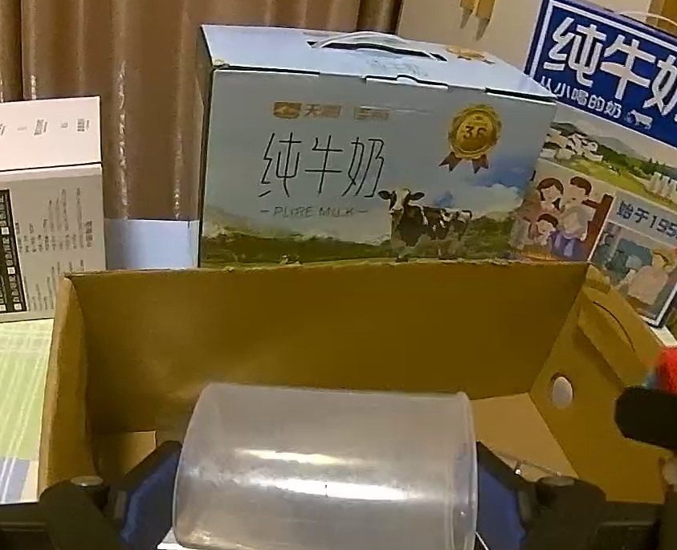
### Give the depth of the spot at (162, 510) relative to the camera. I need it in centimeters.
11.6

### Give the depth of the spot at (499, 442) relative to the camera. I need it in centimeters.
41.1

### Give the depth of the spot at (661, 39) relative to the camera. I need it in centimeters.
43.4

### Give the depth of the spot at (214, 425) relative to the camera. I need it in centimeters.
13.3

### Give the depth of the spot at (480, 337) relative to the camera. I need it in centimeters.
39.6

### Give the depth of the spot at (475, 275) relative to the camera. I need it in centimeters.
35.9

